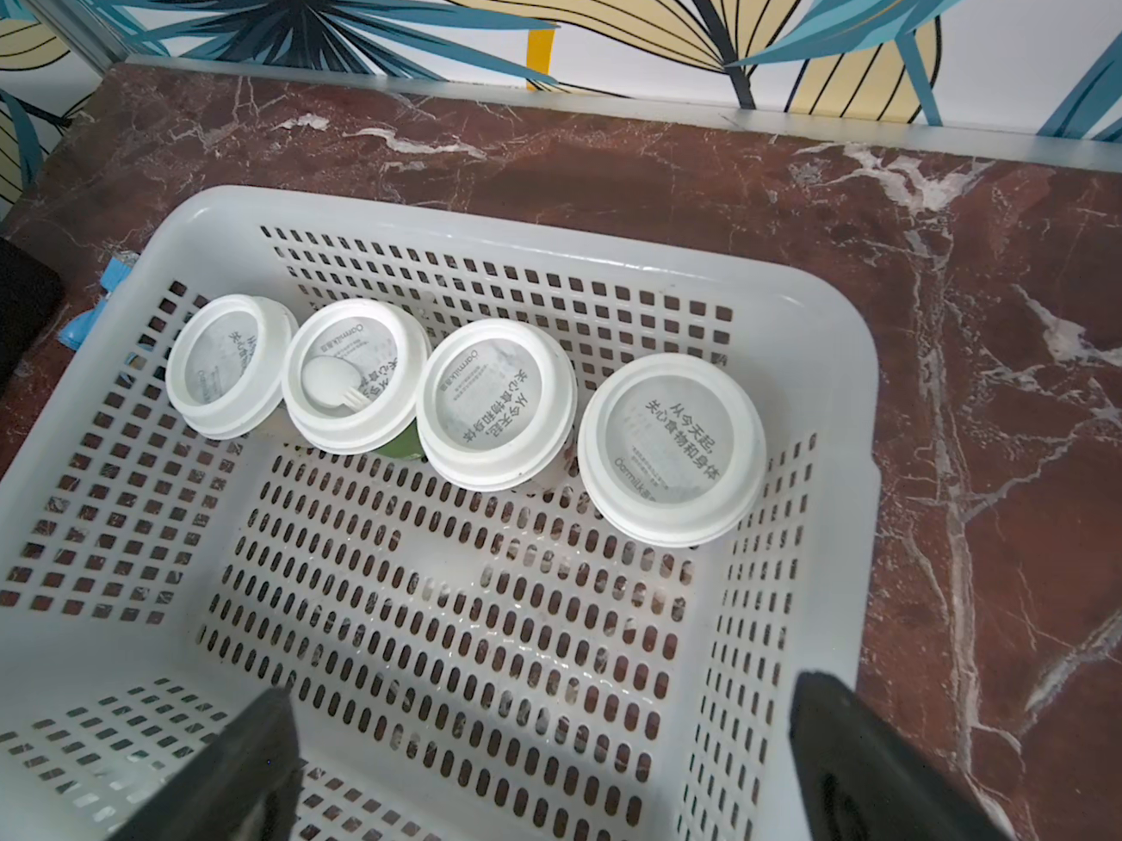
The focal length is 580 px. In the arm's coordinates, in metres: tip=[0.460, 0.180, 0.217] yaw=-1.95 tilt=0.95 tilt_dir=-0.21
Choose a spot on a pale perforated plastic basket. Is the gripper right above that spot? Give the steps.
Pale perforated plastic basket: pixel (536, 677)
Going straight down, the gripper lands at: (640, 691)
Gap right in the image: about -0.051 m
Gap up in the image: about 0.006 m
Image right, in the arm's axes = (cos(yaw), sin(yaw)) = (cos(-1.95), sin(-1.95)) = (-0.370, -0.929)
Image up, in the arm's axes = (-sin(yaw), cos(yaw)) = (0.929, -0.370)
Move = gap right * image right + gap up * image up = -0.051 * (-0.370, -0.929) + 0.006 * (0.929, -0.370) = (0.024, 0.045) m
New position = tip + move = (0.460, 0.180) + (0.024, 0.045) = (0.484, 0.225) m
Length of the move = sqrt(0.024^2 + 0.045^2) = 0.051 m
Lined up (within 0.02 m)? 0.051 >= 0.02, so no
